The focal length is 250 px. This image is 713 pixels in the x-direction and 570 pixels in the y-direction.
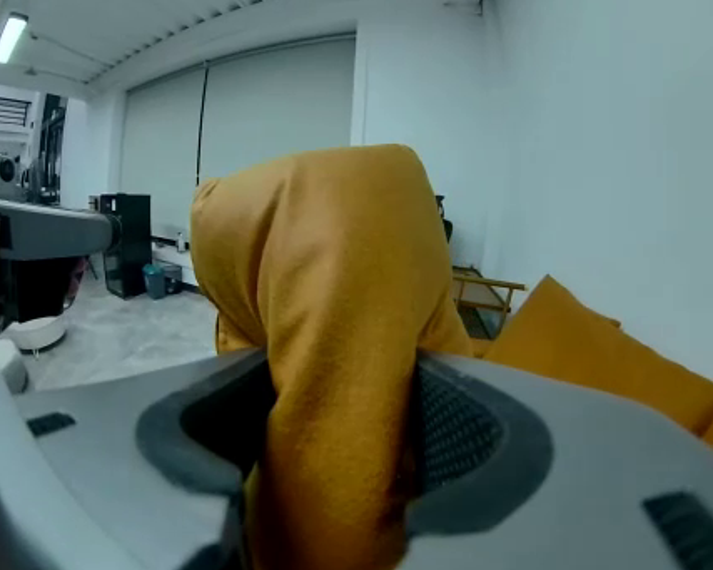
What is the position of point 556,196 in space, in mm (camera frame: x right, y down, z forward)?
(802, -306, 820)

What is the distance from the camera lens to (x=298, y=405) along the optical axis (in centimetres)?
8.6

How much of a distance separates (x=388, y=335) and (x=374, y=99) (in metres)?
1.962

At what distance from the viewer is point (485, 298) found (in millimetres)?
1174

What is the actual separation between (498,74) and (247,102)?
216.0 cm

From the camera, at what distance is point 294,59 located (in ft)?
5.393

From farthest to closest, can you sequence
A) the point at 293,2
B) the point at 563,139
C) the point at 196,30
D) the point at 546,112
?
the point at 196,30
the point at 293,2
the point at 546,112
the point at 563,139

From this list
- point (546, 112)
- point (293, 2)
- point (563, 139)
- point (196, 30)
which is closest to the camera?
point (563, 139)

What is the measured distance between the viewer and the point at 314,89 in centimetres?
171.1

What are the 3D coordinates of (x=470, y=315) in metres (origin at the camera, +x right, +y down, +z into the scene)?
(0.692, 0.201, 1.523)

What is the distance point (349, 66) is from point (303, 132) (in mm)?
712

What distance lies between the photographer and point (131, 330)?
5.153 feet

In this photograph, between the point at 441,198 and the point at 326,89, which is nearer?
the point at 441,198

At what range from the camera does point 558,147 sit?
0.763 m

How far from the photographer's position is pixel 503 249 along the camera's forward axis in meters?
1.382

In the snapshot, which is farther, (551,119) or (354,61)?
(354,61)

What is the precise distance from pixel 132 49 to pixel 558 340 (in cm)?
444.1

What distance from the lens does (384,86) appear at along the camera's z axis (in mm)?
1465

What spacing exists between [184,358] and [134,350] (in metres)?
0.384

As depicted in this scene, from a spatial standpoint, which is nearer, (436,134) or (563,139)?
(563,139)

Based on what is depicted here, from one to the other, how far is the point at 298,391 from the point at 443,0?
8.029ft

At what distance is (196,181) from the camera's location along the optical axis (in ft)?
7.299

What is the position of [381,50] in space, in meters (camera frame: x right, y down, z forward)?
(0.221, -1.708, 1.371)
